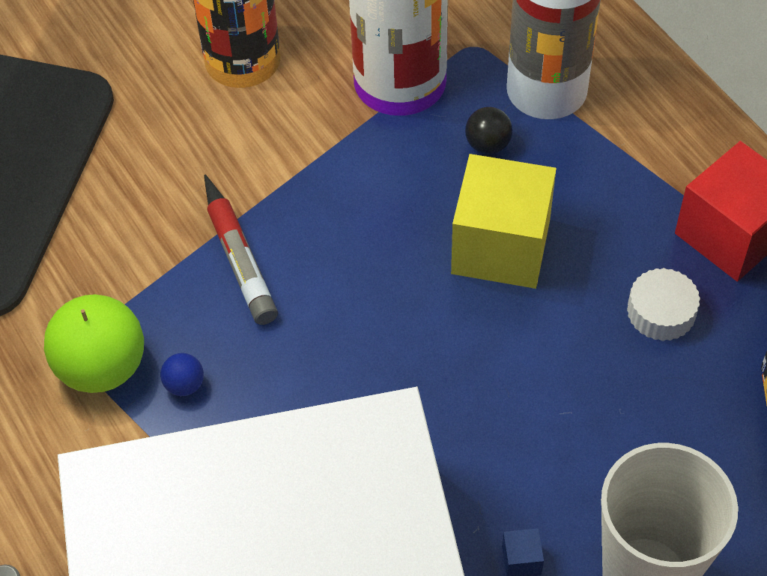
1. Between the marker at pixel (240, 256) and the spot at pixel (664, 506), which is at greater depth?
For the marker at pixel (240, 256) versus the spot at pixel (664, 506), the deeper object is the marker at pixel (240, 256).
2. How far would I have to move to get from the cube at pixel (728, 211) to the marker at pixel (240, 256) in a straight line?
The segment joining the cube at pixel (728, 211) and the marker at pixel (240, 256) has a length of 0.326m.
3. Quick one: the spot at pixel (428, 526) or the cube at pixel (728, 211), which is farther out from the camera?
Measured from the camera, the farther of the cube at pixel (728, 211) and the spot at pixel (428, 526) is the cube at pixel (728, 211).
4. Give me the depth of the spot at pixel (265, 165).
The distance between the lens and the spot at pixel (265, 165) is 1.089m.
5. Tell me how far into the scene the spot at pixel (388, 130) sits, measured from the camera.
From the viewpoint of this photo, the spot at pixel (388, 130) is 1.104m away.
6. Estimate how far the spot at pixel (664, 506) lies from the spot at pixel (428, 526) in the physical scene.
The Euclidean distance from the spot at pixel (428, 526) to the spot at pixel (664, 506) measures 0.150m.
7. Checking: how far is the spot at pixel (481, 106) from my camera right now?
The estimated depth of the spot at pixel (481, 106) from the camera is 1.114m.
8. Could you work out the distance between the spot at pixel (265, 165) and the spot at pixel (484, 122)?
Between the spot at pixel (265, 165) and the spot at pixel (484, 122), the distance is 0.160m.
